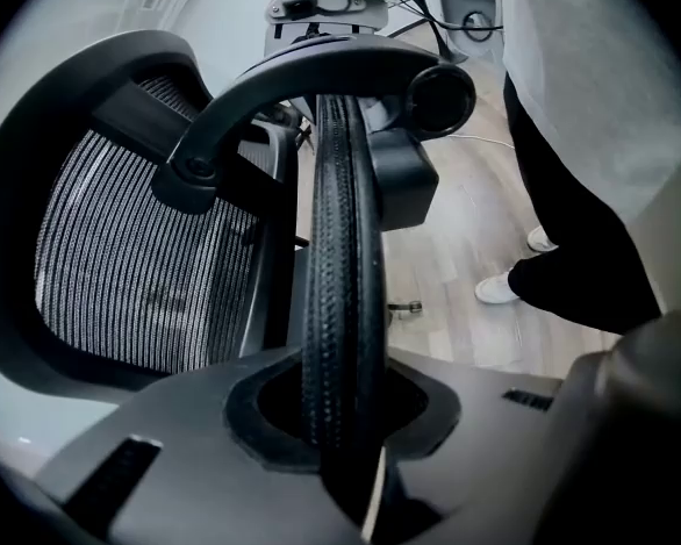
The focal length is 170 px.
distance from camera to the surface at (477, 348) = 0.603 meters
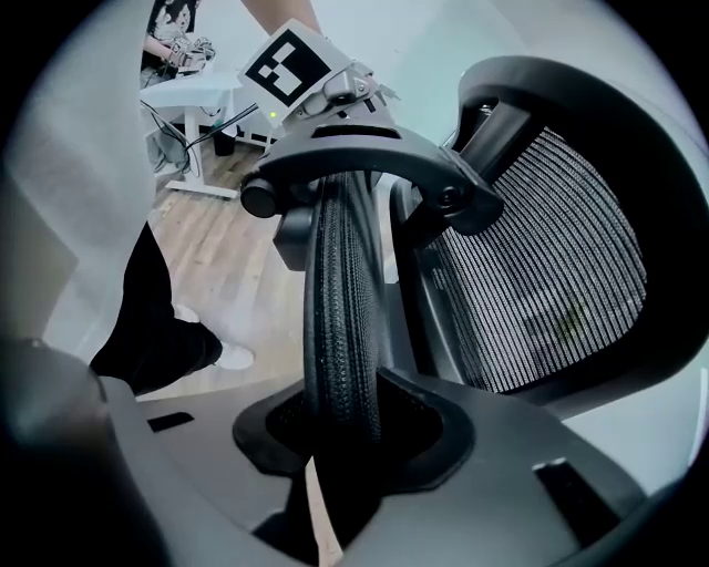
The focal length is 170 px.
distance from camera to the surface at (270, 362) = 0.697 meters
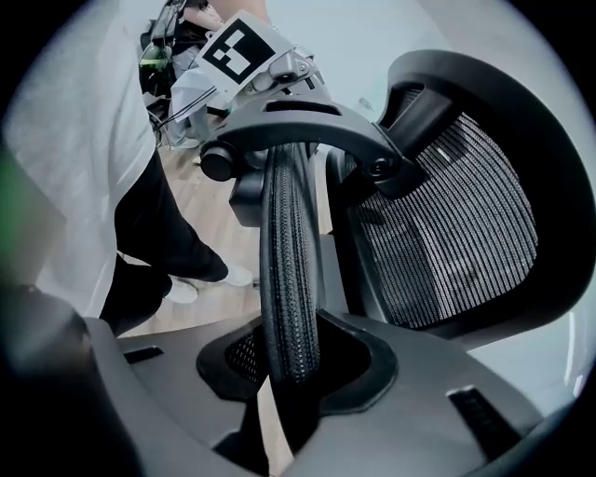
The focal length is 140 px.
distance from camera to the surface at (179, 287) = 0.595 meters
